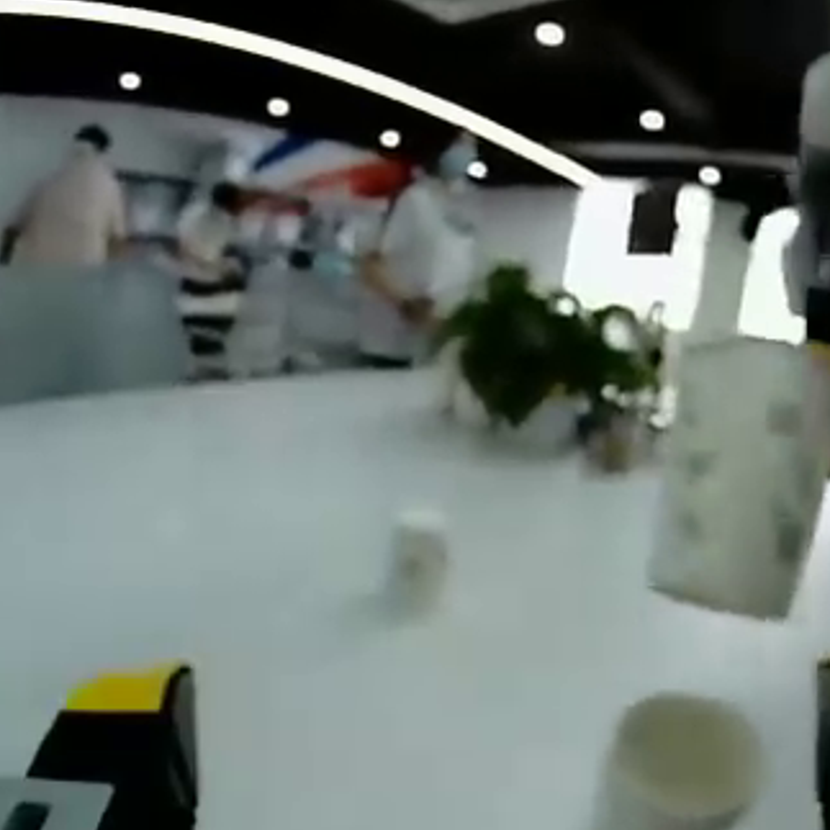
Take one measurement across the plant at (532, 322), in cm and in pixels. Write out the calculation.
Physical size ≈ 29.9 cm
Opposite edges: (495, 267), (592, 410)
Size in pixels = √((592 − 495)² + (410 − 267)²) = 173 px
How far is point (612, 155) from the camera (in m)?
4.918
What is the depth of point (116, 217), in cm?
187.0
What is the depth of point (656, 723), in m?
0.215
